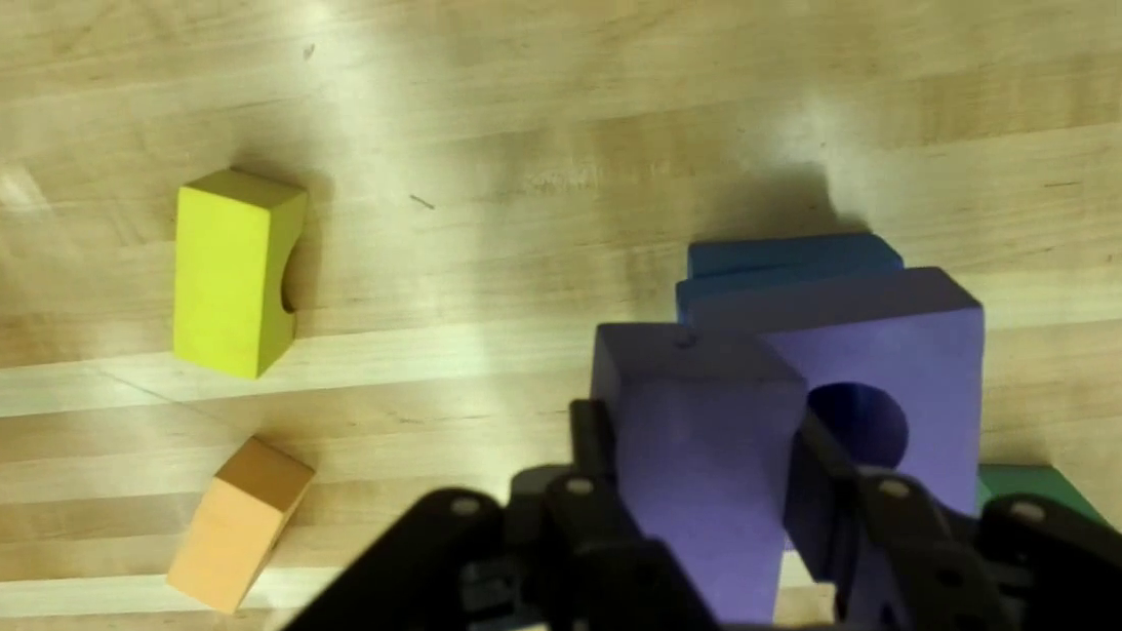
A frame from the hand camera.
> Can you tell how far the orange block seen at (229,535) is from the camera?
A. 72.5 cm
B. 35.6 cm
B
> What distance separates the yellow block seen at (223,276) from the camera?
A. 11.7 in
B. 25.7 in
A
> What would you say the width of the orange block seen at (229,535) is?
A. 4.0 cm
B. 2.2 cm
A
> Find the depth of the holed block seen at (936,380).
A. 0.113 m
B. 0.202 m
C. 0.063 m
B
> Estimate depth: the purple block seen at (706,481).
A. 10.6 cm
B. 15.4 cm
B
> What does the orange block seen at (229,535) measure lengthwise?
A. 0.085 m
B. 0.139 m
A
